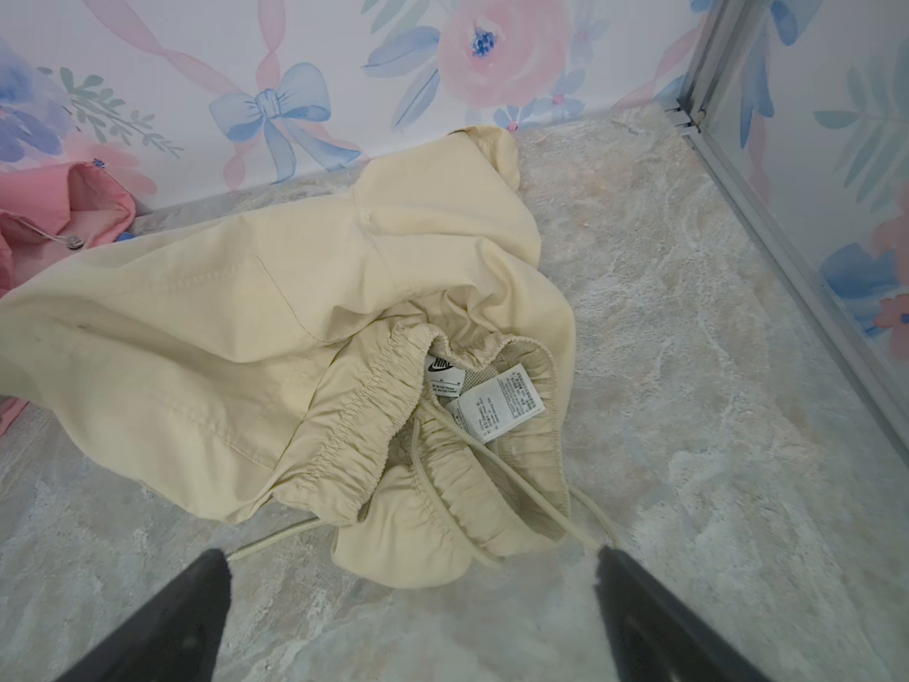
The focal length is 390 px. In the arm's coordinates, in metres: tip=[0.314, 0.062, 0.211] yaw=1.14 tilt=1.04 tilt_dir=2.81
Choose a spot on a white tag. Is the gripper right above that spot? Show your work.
White tag: at (503, 402)
Going straight down, the gripper lands at: (463, 595)
Error right in the image ≈ 0.039 m
Error up in the image ≈ 0.106 m
Image right, in the arm's axes = (cos(yaw), sin(yaw)) = (cos(1.14), sin(1.14)) = (0.418, 0.909)
Image up, in the arm's axes = (-sin(yaw), cos(yaw)) = (-0.909, 0.418)
Move = error right × image right + error up × image up = 0.039 × (0.418, 0.909) + 0.106 × (-0.909, 0.418) = (-0.080, 0.080) m
Target = tip + move = (0.314, 0.062) + (-0.080, 0.080) = (0.234, 0.142) m
Length of the move = √((-0.080)² + 0.080²) = 0.113 m
Lined up (within 0.02 m)? 0.113 ≥ 0.02, so no
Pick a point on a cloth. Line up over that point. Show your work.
Cloth: at (220, 349)
Going straight down, the gripper lands at: (463, 595)
Error right in the image ≈ -0.144 m
Error up in the image ≈ 0.132 m
Image right, in the arm's axes = (cos(yaw), sin(yaw)) = (cos(1.14), sin(1.14)) = (0.418, 0.909)
Image up, in the arm's axes = (-sin(yaw), cos(yaw)) = (-0.909, 0.418)
Move = error right × image right + error up × image up = -0.144 × (0.418, 0.909) + 0.132 × (-0.909, 0.418) = (-0.180, -0.076) m
Target = tip + move = (0.314, 0.062) + (-0.180, -0.076) = (0.134, -0.014) m
Length of the move = √((-0.180)² + (-0.076)²) = 0.195 m
Lined up before moving (within 0.02 m)? 0.195 ≥ 0.02, so no
